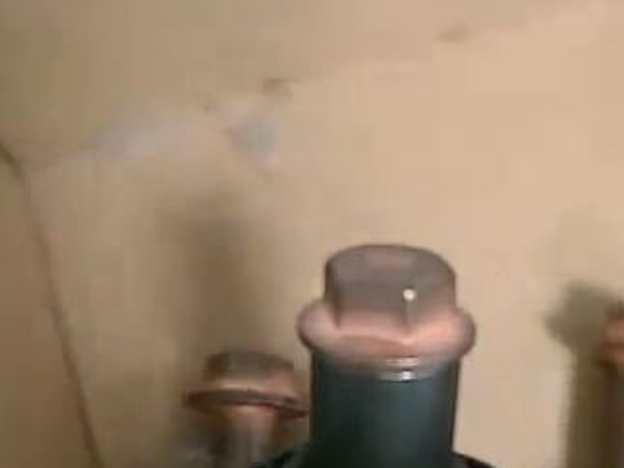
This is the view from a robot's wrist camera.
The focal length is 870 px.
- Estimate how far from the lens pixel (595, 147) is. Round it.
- 19 cm
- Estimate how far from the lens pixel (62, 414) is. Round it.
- 16 cm
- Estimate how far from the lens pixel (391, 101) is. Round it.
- 20 cm
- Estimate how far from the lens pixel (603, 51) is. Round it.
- 20 cm
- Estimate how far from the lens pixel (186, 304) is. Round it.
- 18 cm
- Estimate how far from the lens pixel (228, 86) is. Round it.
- 19 cm
